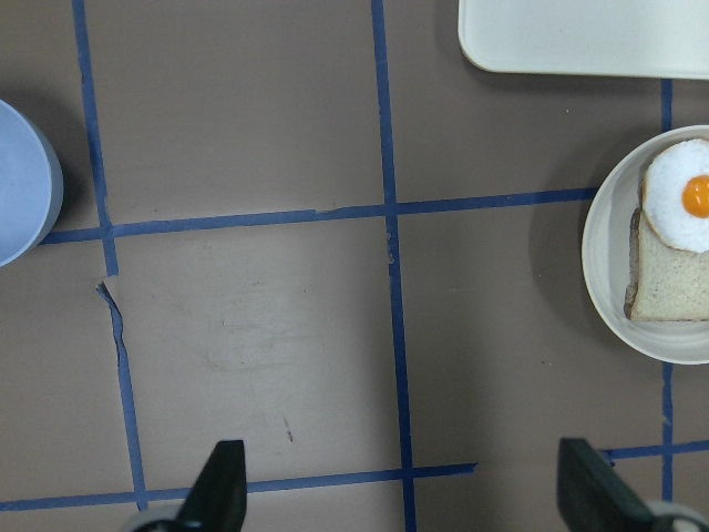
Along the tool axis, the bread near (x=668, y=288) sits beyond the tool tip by 28.0 centimetres.
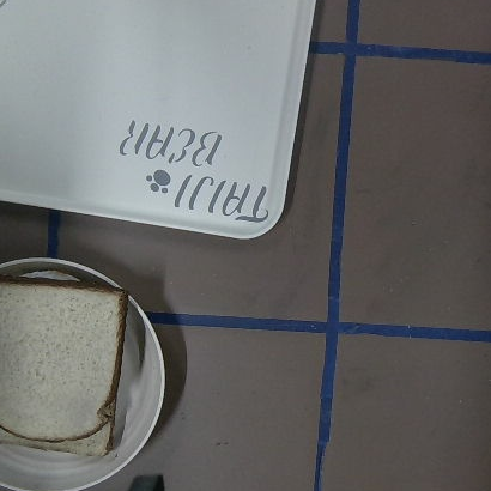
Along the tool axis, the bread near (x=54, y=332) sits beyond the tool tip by 27.7 centimetres.
